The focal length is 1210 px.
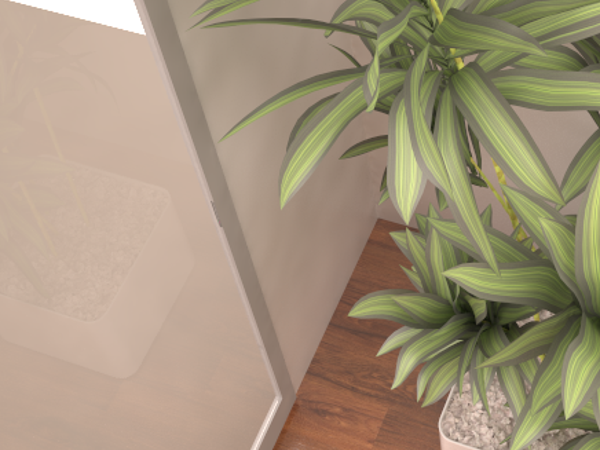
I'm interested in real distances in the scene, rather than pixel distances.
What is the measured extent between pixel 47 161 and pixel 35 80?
0.43 ft

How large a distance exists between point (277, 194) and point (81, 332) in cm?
77

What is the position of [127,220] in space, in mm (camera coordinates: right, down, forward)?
(-283, -6, 2033)

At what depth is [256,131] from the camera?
8.05 feet

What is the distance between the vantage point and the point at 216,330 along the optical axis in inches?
99.0

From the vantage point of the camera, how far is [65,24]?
1719 mm

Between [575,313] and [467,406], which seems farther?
[467,406]

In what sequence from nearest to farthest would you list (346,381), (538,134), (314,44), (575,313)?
1. (575,313)
2. (314,44)
3. (538,134)
4. (346,381)

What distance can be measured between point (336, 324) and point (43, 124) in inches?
64.4

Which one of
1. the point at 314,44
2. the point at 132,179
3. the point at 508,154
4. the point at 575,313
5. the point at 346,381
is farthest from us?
the point at 346,381

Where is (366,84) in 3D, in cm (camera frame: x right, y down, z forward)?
(8, -16, 143)

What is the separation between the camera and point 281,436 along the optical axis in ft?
10.1

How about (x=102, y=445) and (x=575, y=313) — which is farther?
(x=102, y=445)

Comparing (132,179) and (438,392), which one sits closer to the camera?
(132,179)

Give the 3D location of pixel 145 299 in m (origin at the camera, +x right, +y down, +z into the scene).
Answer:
(-0.27, 0.13, 2.17)

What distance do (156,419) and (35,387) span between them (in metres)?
0.49

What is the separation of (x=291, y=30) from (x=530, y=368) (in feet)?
2.83

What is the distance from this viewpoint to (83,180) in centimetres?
187

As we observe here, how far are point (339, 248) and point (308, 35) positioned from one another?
0.75 meters

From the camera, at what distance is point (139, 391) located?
2249 mm

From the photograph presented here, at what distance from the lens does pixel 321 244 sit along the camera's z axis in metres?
3.02

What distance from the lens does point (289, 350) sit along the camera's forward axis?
9.87 ft

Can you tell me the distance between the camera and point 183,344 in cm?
238
